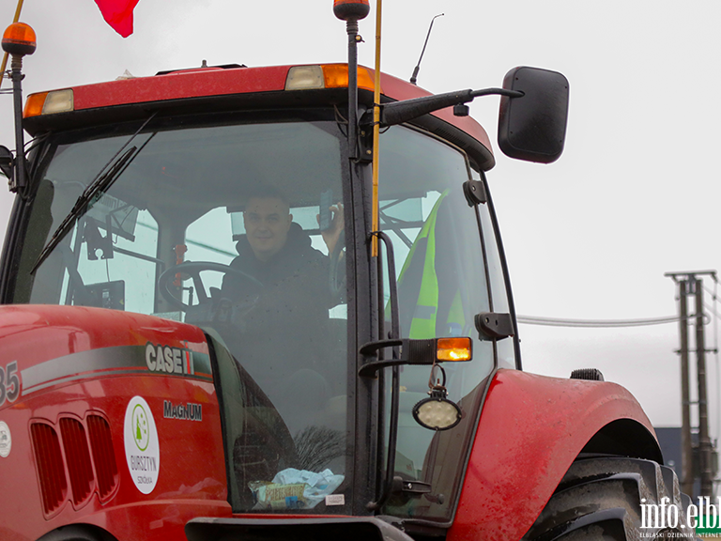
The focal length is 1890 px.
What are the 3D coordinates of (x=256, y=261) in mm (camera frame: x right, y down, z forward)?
(-354, -30, 6435)

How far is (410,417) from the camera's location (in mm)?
6617

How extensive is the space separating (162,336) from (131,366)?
12.9 inches

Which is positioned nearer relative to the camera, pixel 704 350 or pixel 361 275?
pixel 361 275

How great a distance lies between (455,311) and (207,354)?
4.78ft

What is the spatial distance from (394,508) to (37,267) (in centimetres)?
158

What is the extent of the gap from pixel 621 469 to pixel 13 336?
3.44 meters

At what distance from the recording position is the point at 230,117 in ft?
22.1

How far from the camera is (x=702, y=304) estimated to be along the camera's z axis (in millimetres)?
50942

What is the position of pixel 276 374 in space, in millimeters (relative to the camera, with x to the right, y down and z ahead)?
(-277, 342, 6208)

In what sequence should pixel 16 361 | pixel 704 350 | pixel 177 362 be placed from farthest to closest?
pixel 704 350 → pixel 177 362 → pixel 16 361

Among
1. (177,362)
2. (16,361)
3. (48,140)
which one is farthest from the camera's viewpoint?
(48,140)

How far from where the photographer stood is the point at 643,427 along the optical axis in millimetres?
8395

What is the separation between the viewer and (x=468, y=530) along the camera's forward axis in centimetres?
660

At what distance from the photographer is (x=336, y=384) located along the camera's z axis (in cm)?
619

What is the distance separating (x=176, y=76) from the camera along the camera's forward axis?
6.73 metres

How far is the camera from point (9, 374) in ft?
15.8

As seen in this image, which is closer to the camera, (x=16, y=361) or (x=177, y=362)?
(x=16, y=361)

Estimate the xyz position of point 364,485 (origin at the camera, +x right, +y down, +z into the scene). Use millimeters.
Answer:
(14, 691, 6071)

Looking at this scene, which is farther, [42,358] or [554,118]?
[554,118]

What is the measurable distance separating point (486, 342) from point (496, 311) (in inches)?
12.0

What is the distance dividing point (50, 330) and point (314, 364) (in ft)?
4.24

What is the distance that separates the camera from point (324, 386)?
6196mm
